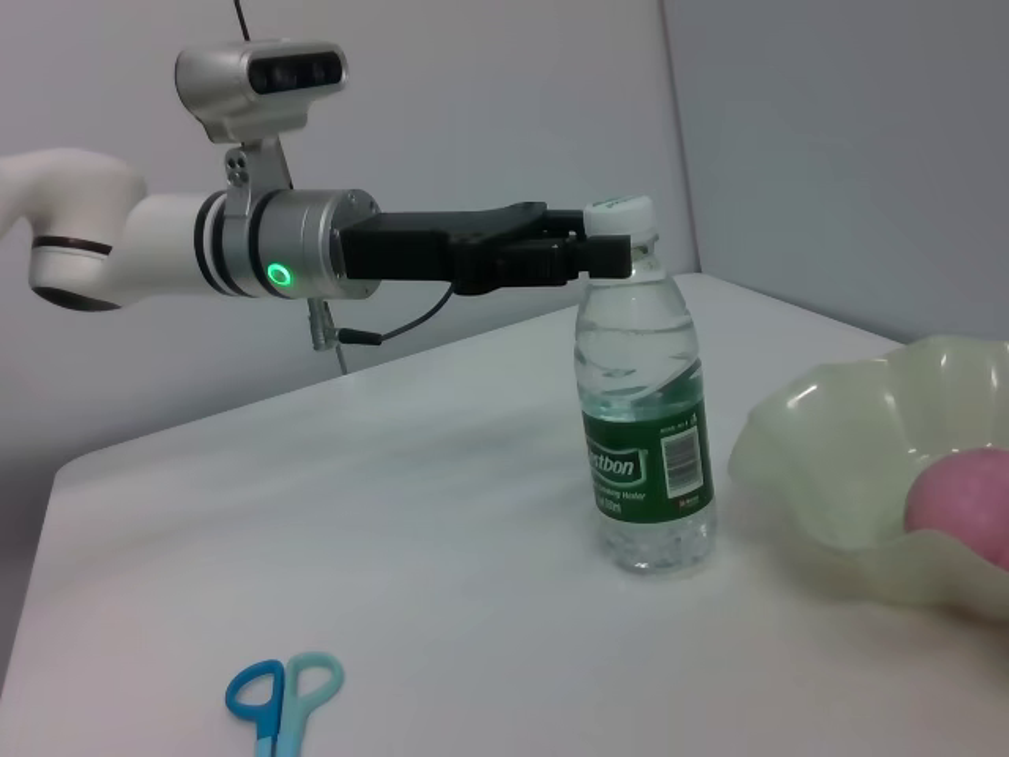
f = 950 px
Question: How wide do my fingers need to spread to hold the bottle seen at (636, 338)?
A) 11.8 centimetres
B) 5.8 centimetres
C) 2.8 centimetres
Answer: B

